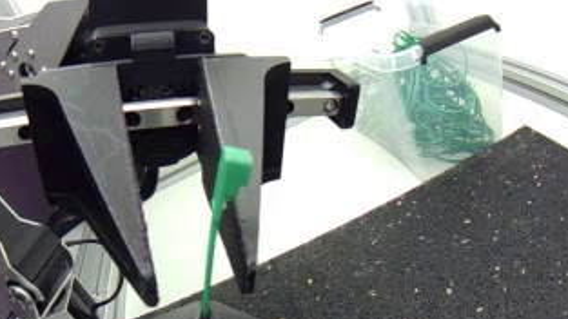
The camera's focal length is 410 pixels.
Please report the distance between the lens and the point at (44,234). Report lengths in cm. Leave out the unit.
37.4
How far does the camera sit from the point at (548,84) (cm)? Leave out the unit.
51.3
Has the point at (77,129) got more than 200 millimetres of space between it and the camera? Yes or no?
no
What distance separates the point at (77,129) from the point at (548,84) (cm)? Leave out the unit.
62.0
